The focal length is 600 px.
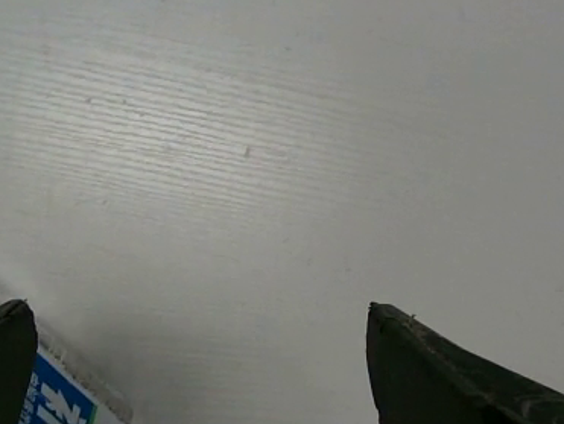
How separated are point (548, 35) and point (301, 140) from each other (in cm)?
17.3

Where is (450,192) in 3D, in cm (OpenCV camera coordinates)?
(10.0, -1.1, 37.1)

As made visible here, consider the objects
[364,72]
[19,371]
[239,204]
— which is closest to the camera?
[19,371]

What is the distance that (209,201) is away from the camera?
0.330 metres

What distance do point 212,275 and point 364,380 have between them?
0.111 metres

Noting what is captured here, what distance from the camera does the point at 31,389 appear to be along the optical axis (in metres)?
0.242

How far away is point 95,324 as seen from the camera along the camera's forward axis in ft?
1.020

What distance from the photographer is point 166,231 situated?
0.323 m

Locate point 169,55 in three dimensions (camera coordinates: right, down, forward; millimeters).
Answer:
(-62, -85, 326)

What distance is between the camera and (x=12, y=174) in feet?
0.988

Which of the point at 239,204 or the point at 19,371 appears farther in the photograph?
the point at 239,204

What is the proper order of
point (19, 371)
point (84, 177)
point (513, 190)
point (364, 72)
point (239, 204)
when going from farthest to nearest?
point (513, 190) → point (364, 72) → point (239, 204) → point (84, 177) → point (19, 371)

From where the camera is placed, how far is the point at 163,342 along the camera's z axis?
32.1 centimetres

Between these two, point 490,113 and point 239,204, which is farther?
point 490,113

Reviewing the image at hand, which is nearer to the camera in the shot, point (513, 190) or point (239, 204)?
point (239, 204)

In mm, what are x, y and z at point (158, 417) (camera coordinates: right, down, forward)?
(-68, 114, 320)

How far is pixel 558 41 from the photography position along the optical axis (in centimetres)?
39.4

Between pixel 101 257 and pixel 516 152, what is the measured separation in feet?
0.844

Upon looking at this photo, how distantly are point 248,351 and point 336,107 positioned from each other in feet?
0.488

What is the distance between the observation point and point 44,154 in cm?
30.6

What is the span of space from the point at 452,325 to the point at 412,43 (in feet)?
0.558

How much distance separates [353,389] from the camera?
0.352 m

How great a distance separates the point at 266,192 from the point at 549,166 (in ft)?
0.599
